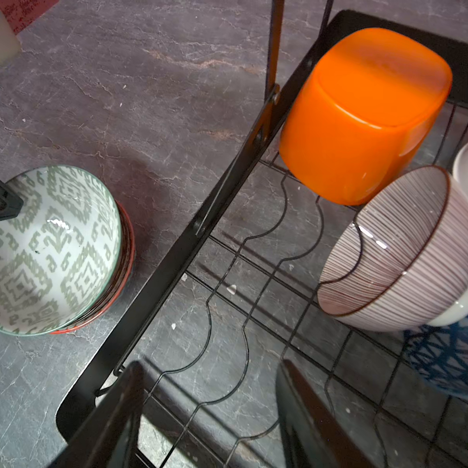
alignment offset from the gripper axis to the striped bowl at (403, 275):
4 inches right and 0 inches up
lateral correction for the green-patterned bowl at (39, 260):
left
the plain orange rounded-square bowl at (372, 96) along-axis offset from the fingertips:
5 inches
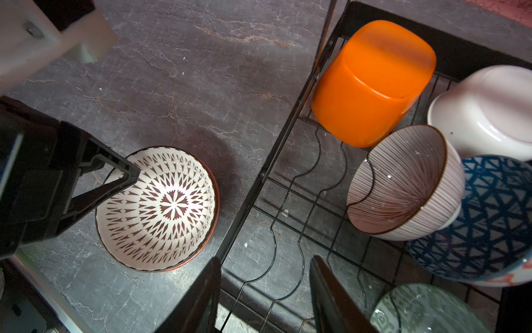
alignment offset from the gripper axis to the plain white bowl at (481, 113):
9 inches right and 2 inches up
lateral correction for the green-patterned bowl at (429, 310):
right
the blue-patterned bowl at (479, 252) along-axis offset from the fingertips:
3 inches
